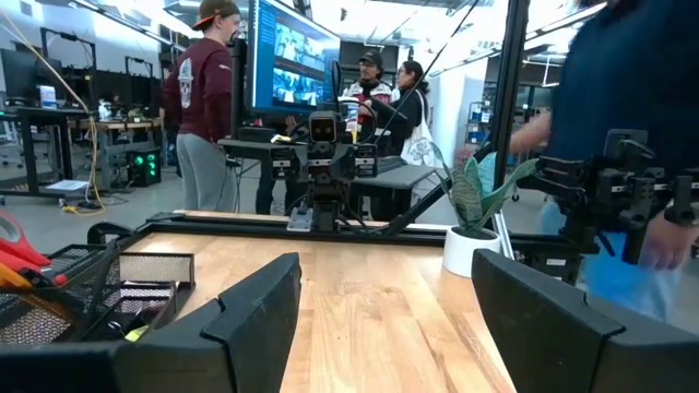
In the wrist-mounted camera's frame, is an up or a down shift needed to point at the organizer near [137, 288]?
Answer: Direction: down.
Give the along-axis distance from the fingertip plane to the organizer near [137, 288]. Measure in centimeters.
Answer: 25.4 cm forward.
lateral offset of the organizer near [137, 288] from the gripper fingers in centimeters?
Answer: 26.4 cm to the left to line up with the organizer near [137, 288].
